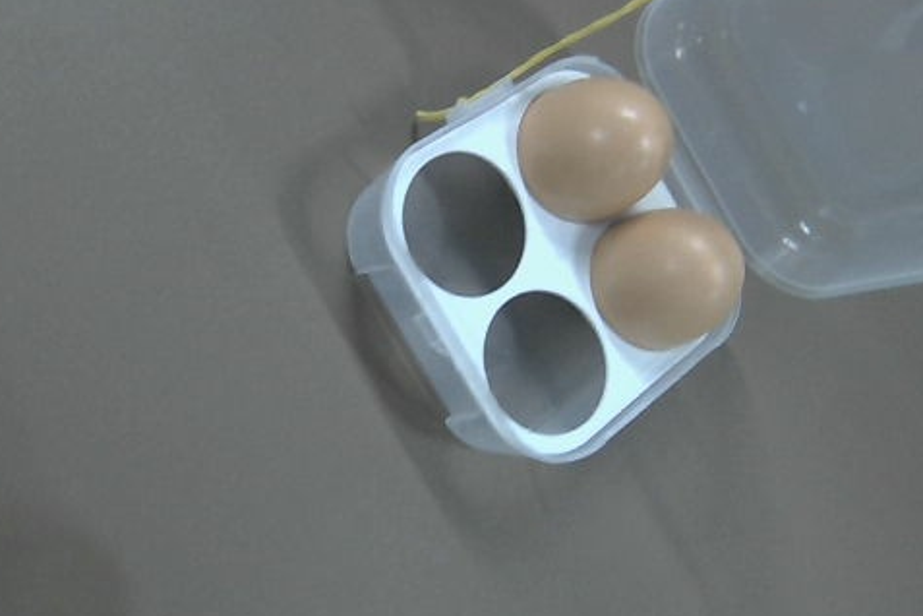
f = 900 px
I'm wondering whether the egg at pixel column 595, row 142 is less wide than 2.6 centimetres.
nope
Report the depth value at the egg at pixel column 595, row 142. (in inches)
9.9 inches
